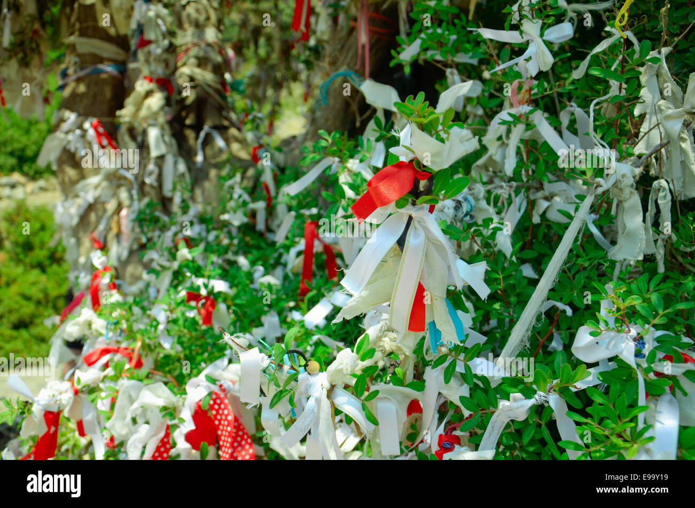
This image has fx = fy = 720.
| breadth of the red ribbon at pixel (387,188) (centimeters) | 3.7 |
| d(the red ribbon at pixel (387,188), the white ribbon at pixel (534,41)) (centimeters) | 33.9 |
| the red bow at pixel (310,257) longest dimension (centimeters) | 12.5 |
